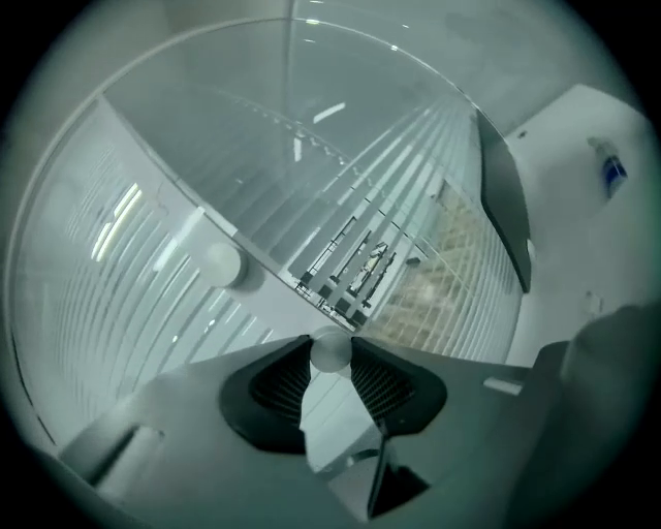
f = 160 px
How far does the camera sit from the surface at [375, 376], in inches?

3 inches.

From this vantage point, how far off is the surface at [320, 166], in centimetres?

14 centimetres.

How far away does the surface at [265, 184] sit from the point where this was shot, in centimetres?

13 centimetres.

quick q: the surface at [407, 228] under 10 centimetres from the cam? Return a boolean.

False

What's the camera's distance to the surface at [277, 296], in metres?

0.10 metres.

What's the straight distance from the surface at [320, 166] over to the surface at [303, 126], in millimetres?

69 millimetres.

